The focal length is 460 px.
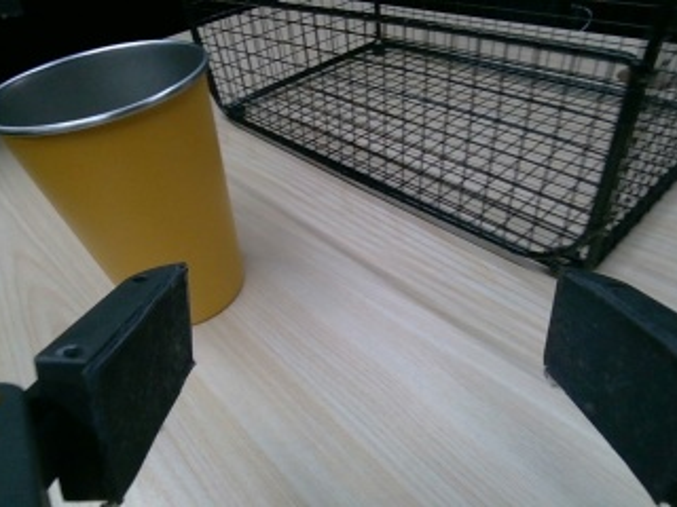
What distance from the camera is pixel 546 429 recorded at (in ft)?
0.555

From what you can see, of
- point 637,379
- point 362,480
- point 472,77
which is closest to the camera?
point 637,379

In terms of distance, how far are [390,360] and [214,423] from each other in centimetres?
7.7

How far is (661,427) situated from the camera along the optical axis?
0.226 ft

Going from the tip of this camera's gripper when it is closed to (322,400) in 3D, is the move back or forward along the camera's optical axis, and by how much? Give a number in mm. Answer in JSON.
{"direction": "forward", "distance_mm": 74}

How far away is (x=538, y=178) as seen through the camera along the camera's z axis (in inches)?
11.07

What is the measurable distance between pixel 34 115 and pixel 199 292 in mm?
102

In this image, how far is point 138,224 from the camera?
0.172m

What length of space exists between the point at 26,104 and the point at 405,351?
19.0cm

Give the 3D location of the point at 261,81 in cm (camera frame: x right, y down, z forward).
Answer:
(-7.8, -17.5, 46.2)

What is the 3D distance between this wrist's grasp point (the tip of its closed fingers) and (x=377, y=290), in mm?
118

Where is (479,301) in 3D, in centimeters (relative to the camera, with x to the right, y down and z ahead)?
(6.6, 2.2, 21.8)

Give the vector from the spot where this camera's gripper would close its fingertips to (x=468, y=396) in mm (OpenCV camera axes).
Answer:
(46, 50, 69)

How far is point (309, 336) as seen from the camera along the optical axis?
211mm

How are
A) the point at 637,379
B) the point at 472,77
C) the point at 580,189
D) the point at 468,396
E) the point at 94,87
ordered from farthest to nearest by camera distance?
the point at 472,77 > the point at 580,189 > the point at 94,87 > the point at 468,396 > the point at 637,379

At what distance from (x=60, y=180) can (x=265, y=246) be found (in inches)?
4.88

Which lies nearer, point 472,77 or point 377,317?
point 377,317

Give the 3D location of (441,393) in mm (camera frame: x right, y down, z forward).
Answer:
(41, 56, 184)

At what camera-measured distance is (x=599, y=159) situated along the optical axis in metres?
0.289

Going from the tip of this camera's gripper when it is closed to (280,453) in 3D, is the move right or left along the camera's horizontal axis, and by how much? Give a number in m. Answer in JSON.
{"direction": "left", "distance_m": 0.027}

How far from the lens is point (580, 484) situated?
15.4 centimetres

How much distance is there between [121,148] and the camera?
150mm

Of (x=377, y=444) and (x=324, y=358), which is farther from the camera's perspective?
(x=324, y=358)

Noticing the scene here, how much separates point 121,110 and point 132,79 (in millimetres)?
81

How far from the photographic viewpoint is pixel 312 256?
0.252 m

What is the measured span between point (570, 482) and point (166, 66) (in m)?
0.229

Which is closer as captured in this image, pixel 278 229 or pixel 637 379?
pixel 637 379
